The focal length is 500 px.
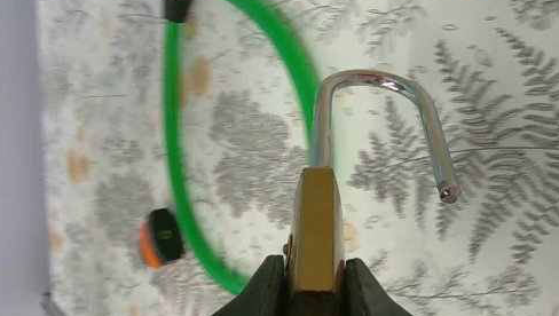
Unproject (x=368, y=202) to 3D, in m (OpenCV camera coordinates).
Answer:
(0.048, 0.024, 0.263)

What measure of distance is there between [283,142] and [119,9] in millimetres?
267

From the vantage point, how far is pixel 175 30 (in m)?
0.398

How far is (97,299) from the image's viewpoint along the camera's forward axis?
1.971ft

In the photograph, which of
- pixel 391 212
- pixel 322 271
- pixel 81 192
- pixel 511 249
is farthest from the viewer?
pixel 81 192

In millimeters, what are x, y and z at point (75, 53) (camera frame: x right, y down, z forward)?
(-230, -117, 594)

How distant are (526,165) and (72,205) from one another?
1.893 ft

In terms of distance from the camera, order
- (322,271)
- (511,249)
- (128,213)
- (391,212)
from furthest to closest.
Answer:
(128,213), (391,212), (511,249), (322,271)

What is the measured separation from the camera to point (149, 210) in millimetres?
472

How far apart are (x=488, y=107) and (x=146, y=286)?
0.387 metres

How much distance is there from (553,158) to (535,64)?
3.8cm

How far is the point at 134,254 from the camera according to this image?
0.507m

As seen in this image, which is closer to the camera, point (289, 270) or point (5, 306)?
point (289, 270)

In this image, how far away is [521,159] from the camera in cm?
19.8

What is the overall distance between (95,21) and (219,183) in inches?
10.66

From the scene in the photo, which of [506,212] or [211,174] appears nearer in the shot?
[506,212]

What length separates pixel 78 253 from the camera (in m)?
0.642

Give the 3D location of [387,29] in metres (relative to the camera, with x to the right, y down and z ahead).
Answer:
(0.054, -0.064, 0.250)

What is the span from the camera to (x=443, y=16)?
22.5 centimetres

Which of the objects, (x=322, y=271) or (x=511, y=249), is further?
(x=511, y=249)

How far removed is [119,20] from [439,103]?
36.4 centimetres

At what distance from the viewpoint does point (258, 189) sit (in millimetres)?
339

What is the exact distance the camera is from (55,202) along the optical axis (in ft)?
2.292
